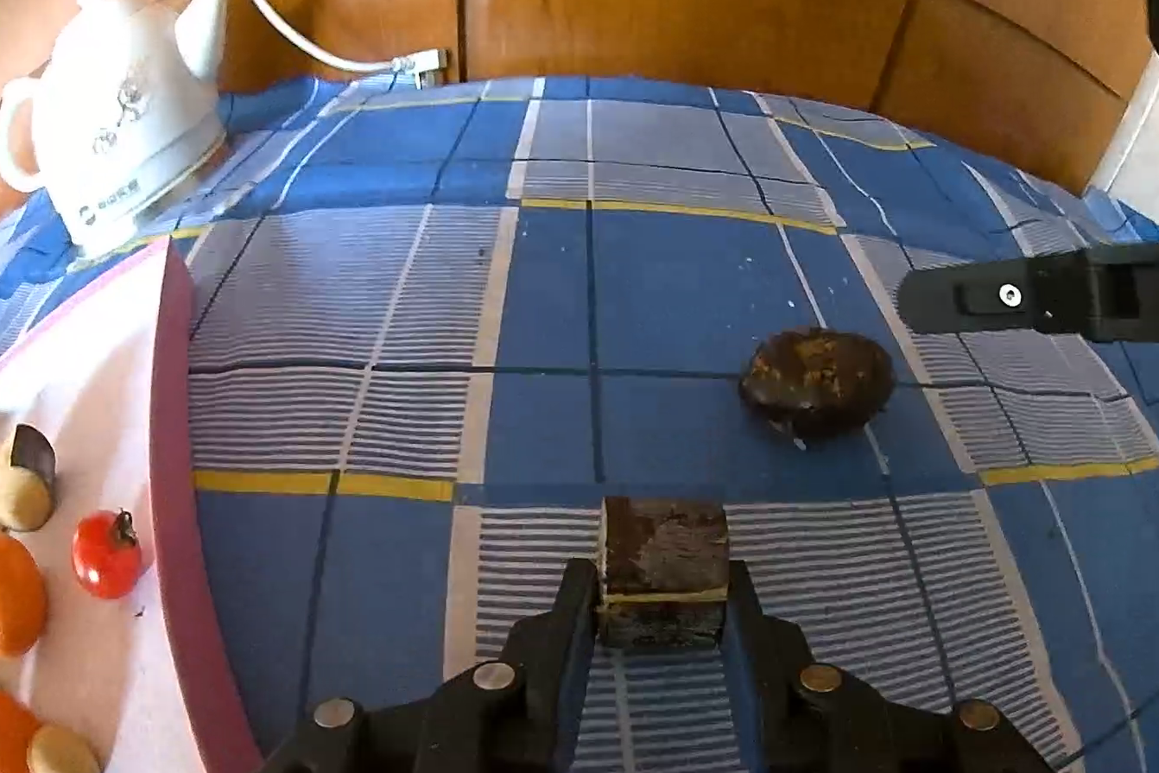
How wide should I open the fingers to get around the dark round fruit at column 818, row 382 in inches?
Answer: 1.7 in
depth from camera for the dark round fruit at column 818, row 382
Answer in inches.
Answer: 6.0 in
